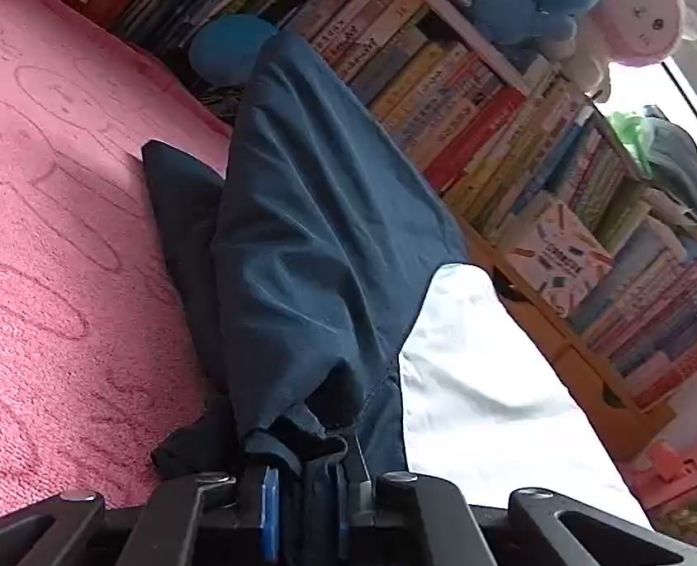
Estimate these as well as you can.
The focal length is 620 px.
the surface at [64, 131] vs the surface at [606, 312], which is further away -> The surface at [606, 312]
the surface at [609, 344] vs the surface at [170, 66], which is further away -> The surface at [609, 344]
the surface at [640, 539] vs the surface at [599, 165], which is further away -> The surface at [599, 165]
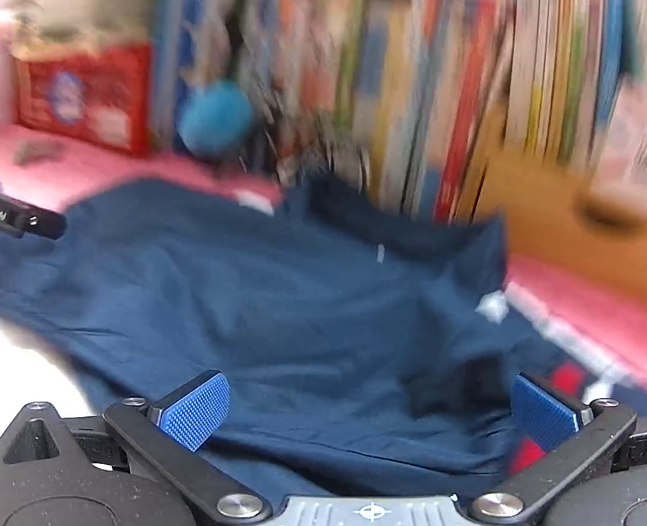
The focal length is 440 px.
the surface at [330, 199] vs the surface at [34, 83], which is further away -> The surface at [34, 83]
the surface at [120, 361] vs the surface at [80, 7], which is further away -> The surface at [80, 7]
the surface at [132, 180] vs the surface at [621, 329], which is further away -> The surface at [132, 180]
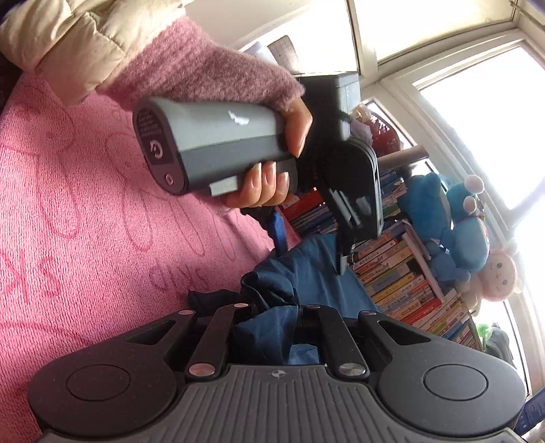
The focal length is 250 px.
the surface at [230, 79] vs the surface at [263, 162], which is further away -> The surface at [263, 162]
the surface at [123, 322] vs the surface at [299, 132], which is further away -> The surface at [299, 132]
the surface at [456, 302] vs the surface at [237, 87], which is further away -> The surface at [456, 302]
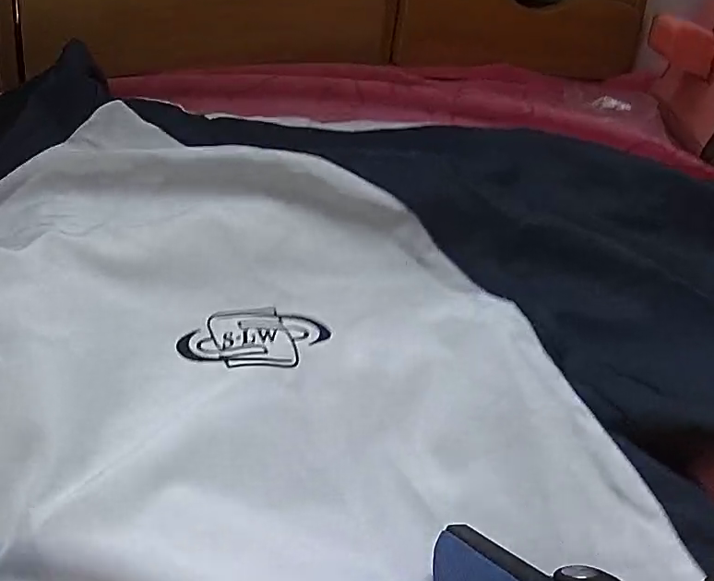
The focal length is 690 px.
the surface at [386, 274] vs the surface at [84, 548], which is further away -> The surface at [386, 274]
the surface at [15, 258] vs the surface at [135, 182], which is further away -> The surface at [135, 182]
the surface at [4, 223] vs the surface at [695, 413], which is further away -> The surface at [4, 223]
